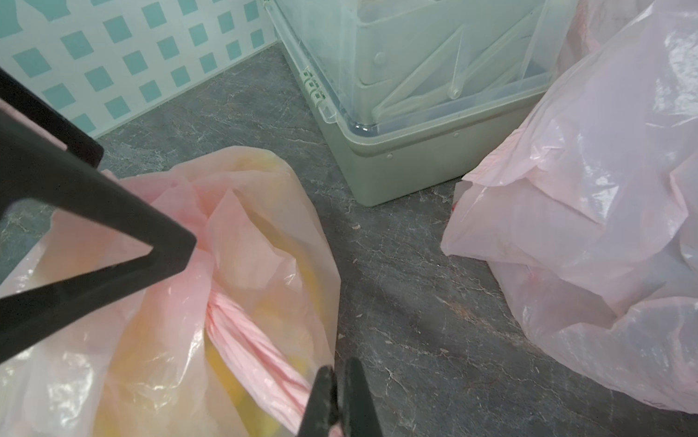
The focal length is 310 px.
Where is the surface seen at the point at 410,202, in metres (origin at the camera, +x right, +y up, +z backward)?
(0.072, 0.018, -0.373)

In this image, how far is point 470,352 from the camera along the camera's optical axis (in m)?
0.279

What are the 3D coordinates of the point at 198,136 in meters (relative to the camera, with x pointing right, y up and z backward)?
(-0.225, 0.114, -0.454)

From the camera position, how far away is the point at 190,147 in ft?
1.443

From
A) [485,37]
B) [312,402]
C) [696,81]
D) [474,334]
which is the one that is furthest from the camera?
[474,334]

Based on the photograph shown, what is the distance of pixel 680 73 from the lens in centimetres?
17.6

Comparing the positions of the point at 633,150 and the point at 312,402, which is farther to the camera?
the point at 633,150

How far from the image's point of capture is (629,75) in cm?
18.2

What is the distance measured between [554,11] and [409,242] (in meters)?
0.225

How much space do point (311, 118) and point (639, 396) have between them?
1.444 ft

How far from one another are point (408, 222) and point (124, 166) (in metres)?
0.392

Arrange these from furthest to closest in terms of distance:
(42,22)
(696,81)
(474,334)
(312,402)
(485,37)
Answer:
(42,22) → (474,334) → (485,37) → (696,81) → (312,402)

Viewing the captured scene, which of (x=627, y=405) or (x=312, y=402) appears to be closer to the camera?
(x=312, y=402)

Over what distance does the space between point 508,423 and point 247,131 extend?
439 millimetres

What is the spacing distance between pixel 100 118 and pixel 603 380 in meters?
0.721

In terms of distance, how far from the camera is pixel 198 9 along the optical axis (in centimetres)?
54.9

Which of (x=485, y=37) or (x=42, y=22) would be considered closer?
(x=485, y=37)

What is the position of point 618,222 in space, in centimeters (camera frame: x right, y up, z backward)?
(15.1, -0.2, -18.3)

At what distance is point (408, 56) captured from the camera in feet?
0.794

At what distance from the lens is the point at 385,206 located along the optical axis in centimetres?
37.1

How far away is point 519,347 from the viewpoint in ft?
0.925

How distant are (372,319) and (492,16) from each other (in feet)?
0.841

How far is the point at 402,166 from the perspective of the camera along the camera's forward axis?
319 millimetres
